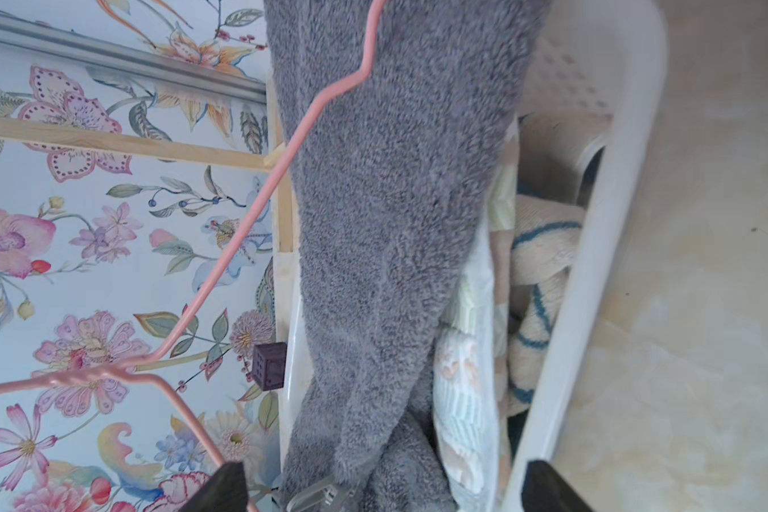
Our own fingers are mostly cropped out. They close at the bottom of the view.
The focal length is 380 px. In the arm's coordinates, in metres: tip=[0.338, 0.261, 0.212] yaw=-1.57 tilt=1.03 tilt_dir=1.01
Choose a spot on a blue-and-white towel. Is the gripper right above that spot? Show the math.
Blue-and-white towel: pixel (542, 276)
Where the gripper would land: (681, 375)
Offset right in the image ≈ -0.032 m
Offset up in the image ≈ 0.051 m
Image right, in the arm's axes = (cos(yaw), sin(yaw)) = (cos(-1.57), sin(-1.57)) = (0.001, -1.000)
Image up, in the arm's axes = (-sin(yaw), cos(yaw)) = (1.000, 0.001)
Move = offset right · image right + offset up · image up = -0.032 · (0.001, -1.000) + 0.051 · (1.000, 0.001) = (0.051, 0.032) m
Target = tip + move = (0.338, 0.261) + (0.051, 0.032) = (0.389, 0.293) m
Length of the move = √(0.051² + 0.032²) = 0.060 m
Lined up (within 0.02 m)? 0.060 ≥ 0.02, so no
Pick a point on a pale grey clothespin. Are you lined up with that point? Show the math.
Pale grey clothespin: pixel (321, 496)
Where the gripper would land: (681, 375)
Offset right in the image ≈ -0.155 m
Offset up in the image ≈ -0.087 m
Image right, in the arm's axes = (cos(yaw), sin(yaw)) = (cos(-1.57), sin(-1.57)) = (0.001, -1.000)
Image up, in the arm's axes = (-sin(yaw), cos(yaw)) = (1.000, 0.001)
Move = offset right · image right + offset up · image up = -0.155 · (0.001, -1.000) + (-0.087) · (1.000, 0.001) = (-0.087, 0.155) m
Target = tip + move = (0.338, 0.261) + (-0.087, 0.155) = (0.251, 0.416) m
Length of the move = √((-0.087)² + 0.155²) = 0.178 m
Lined up (within 0.02 m)? 0.178 ≥ 0.02, so no
